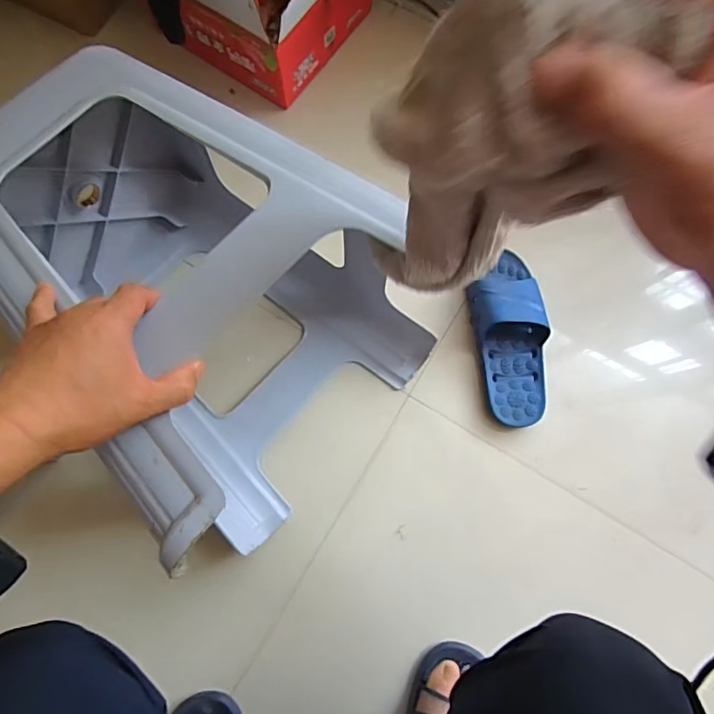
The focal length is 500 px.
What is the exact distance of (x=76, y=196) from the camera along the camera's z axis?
2.114ft

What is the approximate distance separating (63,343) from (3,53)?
95.1cm

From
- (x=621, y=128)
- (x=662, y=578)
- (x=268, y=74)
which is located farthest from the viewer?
(x=268, y=74)

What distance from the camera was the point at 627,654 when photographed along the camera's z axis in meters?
0.362

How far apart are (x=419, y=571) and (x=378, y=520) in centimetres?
8.7

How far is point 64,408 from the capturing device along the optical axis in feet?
1.005

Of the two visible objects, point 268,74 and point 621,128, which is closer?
point 621,128

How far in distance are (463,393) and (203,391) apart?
1.268ft

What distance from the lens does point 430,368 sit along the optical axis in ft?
2.501

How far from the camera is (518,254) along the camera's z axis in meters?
0.774

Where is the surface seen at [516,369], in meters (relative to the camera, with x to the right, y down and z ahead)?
(0.232, 0.018, 0.752)

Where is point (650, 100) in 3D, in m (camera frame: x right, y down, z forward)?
(0.103, -0.091, 0.182)

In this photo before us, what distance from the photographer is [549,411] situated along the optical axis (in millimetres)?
734

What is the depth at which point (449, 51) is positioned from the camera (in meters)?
0.216

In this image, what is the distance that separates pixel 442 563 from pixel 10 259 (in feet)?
2.097

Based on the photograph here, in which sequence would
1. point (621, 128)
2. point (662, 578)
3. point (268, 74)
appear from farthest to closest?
point (268, 74) → point (662, 578) → point (621, 128)

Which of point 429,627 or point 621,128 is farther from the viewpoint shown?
point 429,627

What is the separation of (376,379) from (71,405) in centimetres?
49.1

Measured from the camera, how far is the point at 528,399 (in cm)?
73.9

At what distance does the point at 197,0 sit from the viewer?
731 mm

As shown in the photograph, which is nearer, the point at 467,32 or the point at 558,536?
the point at 467,32

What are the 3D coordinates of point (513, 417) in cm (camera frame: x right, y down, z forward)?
(22.3, 8.7, 73.4)

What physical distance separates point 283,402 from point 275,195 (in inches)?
15.07
